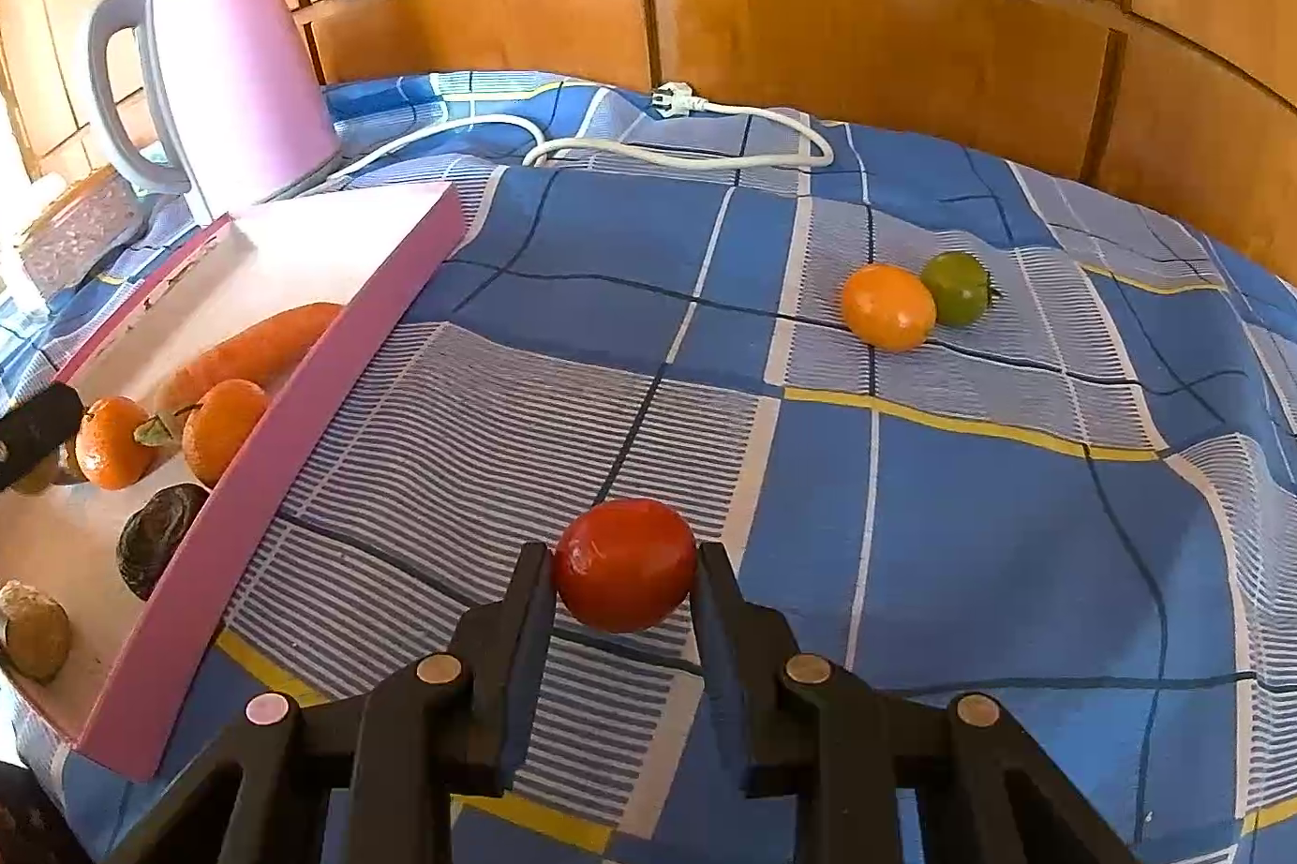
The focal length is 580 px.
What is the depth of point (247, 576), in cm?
15.0
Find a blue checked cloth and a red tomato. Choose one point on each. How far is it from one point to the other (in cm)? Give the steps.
Blue checked cloth: at (961, 500), depth ≈ 15.9 cm
Red tomato: at (625, 564), depth ≈ 10.9 cm
Offset in the image plane ≈ 10.7 cm
Depth offset = 15.9 - 10.9 = 5.0 cm
Straight-line distance = √(offset in the image plane² + depth offset²) = √(10.7² + 5.0²) = 11.8 cm
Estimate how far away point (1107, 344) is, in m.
0.203
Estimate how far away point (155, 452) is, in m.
0.183
